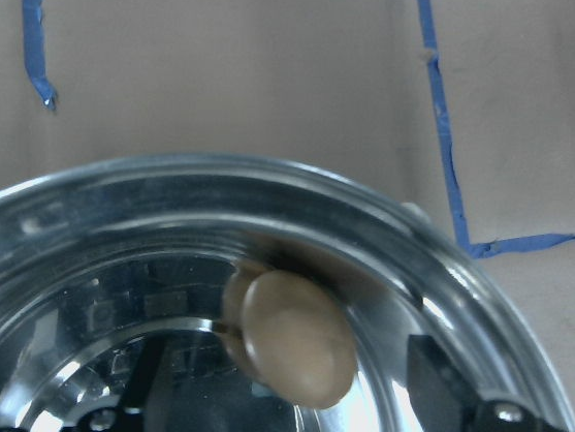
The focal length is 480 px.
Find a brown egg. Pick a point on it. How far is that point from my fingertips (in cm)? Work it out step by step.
Where the fingertips would meet: pixel (286, 357), depth ≈ 16.0 cm
Brown egg: pixel (295, 329), depth ≈ 18.4 cm
Ahead = object depth − fingertip depth = 18.4 − 16.0 = 2.4 cm
Right of the fingertips ≈ 0.5 cm
Down from the fingertips ≈ -0.2 cm
Distance = √(ahead² + right² + down²) = √(2.4² + 0.5² + (-0.2)²) = 2.5 cm
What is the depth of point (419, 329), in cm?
16.7
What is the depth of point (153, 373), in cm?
12.8
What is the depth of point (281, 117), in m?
0.285
